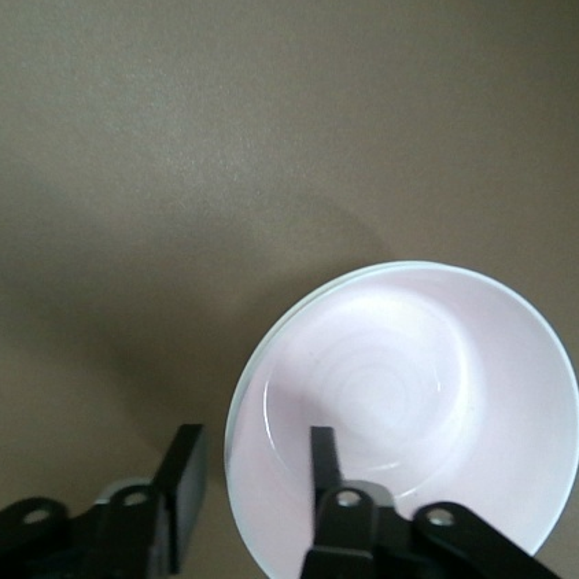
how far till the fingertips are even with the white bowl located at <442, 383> 45 mm
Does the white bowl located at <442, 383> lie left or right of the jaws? right
